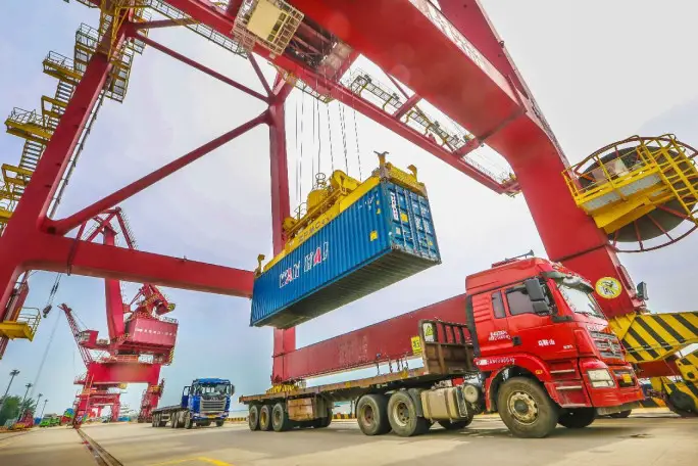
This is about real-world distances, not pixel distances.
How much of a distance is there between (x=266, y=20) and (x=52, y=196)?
916 centimetres

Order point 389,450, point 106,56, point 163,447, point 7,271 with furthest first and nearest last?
1. point 106,56
2. point 7,271
3. point 163,447
4. point 389,450

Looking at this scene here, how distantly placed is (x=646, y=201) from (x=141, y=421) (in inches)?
1521

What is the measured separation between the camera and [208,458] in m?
5.17

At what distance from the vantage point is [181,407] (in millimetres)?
17453

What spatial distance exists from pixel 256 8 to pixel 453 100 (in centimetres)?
618

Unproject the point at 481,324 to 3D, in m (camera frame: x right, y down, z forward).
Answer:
(2.45, 1.69, 6.12)

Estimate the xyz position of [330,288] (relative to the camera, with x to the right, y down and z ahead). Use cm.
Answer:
(-56, 166, 984)

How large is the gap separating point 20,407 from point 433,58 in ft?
359

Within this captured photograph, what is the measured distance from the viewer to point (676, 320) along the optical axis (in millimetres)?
7141

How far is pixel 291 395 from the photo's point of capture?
9.50m

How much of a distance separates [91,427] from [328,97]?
2884cm

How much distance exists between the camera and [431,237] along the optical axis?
29.8 ft

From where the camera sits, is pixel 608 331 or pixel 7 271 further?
pixel 7 271

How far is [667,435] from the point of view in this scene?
4605 millimetres

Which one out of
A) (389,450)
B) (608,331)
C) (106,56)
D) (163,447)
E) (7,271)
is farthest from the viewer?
(106,56)

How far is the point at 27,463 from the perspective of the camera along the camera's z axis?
569 cm

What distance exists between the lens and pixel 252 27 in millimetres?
9734

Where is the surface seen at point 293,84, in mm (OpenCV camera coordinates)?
(-2250, -6007, 13344)

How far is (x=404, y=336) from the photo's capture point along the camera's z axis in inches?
351

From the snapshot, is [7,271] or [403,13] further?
[7,271]

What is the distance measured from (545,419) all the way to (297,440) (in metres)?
4.73

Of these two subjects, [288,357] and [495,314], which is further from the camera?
[288,357]
